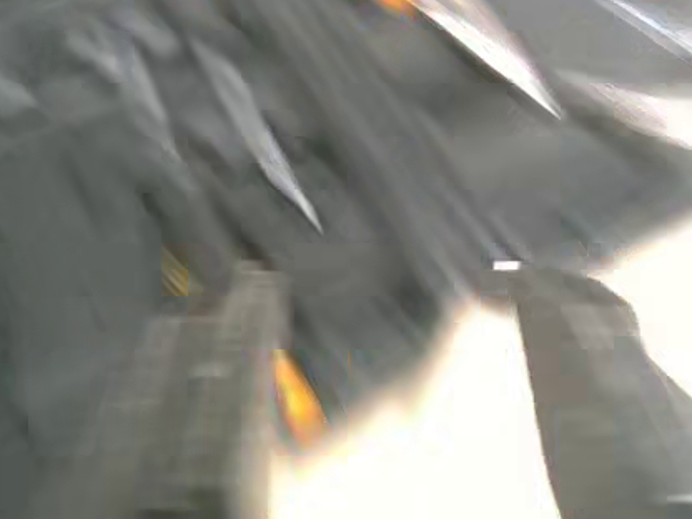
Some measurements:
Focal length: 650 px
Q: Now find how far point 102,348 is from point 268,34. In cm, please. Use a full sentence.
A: The actual distance between point 268,34 and point 102,348 is close to 11.4cm.
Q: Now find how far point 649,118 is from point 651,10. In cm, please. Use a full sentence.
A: The actual distance between point 651,10 and point 649,118 is close to 4.6cm.
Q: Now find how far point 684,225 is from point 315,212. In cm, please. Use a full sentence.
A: The actual distance between point 315,212 and point 684,225 is close to 9.6cm.
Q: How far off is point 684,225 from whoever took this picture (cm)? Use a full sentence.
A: The camera is separated from point 684,225 by 16.6cm.
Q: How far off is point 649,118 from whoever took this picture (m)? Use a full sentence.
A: Relative to the camera, point 649,118 sits at a depth of 0.176m.
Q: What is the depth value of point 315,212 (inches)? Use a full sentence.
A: The estimated depth of point 315,212 from the camera is 7.1in.
